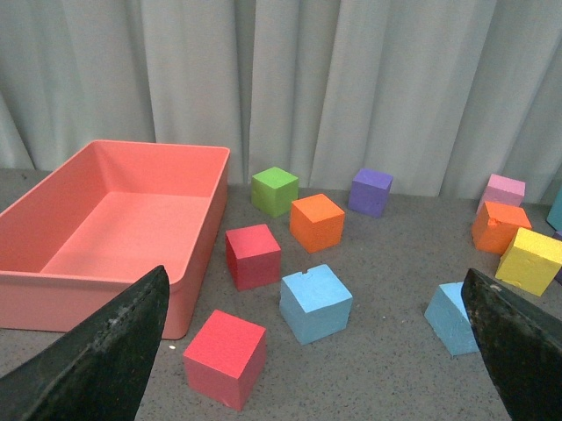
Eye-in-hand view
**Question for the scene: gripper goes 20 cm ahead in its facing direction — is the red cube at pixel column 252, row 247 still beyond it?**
yes

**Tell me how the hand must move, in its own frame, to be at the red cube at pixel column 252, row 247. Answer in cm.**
left by 4.6 cm, down by 19.6 cm and forward by 29.4 cm

